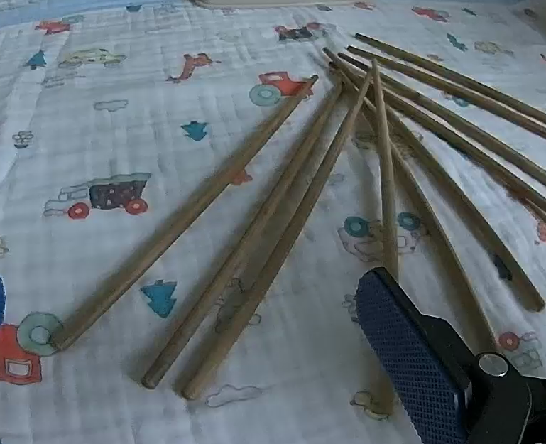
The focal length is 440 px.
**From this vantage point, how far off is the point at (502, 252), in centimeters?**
22.6 cm

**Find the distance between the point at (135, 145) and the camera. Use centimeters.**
24.2 cm

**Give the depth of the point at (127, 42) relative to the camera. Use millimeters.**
308 mm

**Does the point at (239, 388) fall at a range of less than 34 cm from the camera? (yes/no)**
Yes

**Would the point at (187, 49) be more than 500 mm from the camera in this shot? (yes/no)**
No

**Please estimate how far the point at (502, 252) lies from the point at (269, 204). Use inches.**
5.4 in

